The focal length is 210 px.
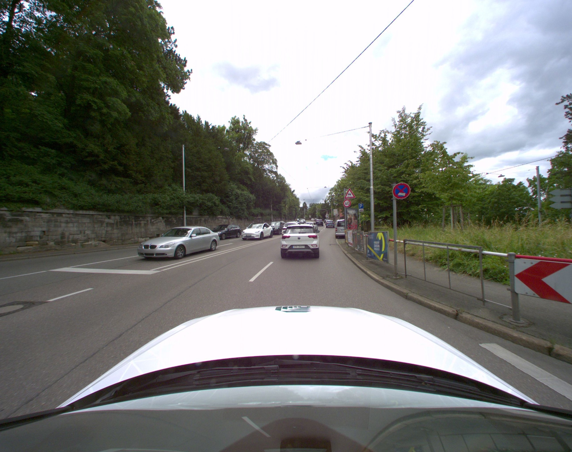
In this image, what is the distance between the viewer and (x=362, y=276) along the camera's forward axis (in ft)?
20.7

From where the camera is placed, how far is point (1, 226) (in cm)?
977

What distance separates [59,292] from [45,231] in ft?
31.7

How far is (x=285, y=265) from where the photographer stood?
8163 millimetres

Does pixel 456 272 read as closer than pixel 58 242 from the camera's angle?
Yes

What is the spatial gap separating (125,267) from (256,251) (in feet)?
19.4

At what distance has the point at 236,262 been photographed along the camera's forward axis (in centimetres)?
870

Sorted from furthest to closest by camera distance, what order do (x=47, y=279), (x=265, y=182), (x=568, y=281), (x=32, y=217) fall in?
1. (x=265, y=182)
2. (x=32, y=217)
3. (x=47, y=279)
4. (x=568, y=281)

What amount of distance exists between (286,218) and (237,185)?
93.1 feet

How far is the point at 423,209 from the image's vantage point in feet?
67.2

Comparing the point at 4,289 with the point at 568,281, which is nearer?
the point at 568,281

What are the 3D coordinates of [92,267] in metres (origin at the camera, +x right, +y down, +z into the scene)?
(-7.21, 1.55, 7.82)

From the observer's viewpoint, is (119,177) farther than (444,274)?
Yes

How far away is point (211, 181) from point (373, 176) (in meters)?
16.5

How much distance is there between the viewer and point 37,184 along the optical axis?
11.3 meters

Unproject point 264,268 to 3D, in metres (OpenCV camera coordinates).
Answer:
(-0.91, 1.52, 7.63)

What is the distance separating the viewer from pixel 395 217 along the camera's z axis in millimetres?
19502

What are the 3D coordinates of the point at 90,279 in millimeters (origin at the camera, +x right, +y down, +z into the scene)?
(-5840, 1584, 6255)

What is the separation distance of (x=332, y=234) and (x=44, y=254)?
23.7 meters

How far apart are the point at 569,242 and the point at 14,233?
20802 millimetres

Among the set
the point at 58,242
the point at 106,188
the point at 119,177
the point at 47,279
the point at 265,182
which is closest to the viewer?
the point at 47,279

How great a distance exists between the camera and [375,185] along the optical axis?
1919cm

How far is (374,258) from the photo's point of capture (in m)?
7.23
